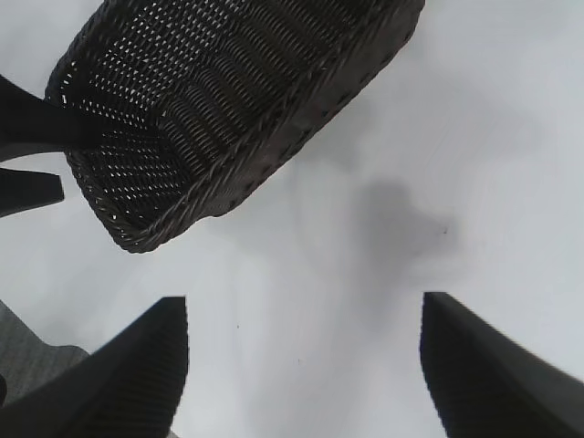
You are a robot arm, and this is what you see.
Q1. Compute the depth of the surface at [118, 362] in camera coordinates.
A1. 0.086 m.

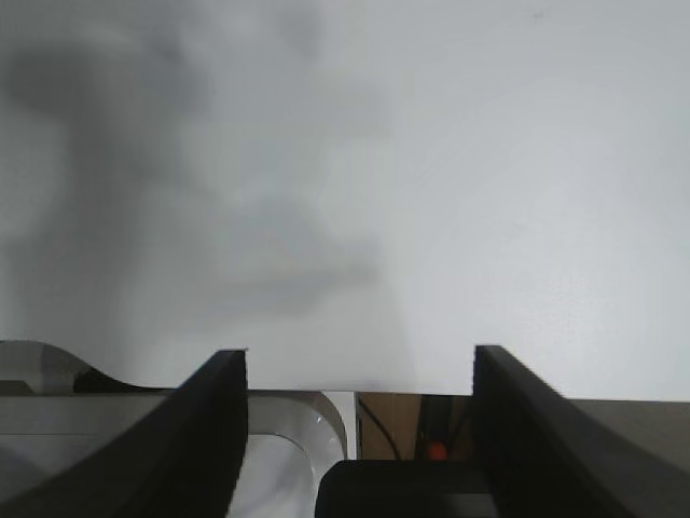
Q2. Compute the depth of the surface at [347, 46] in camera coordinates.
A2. 0.253 m.

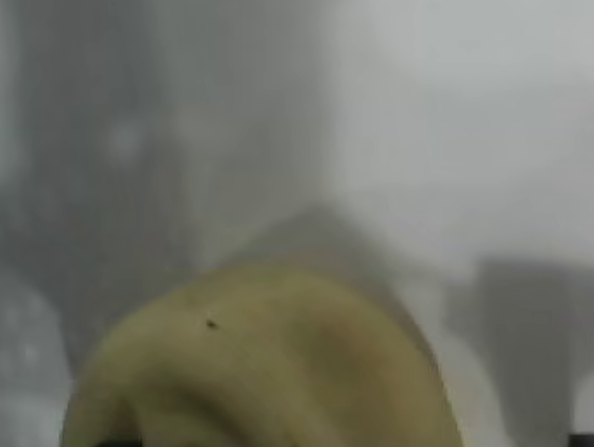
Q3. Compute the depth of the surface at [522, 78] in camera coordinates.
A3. 0.136 m.

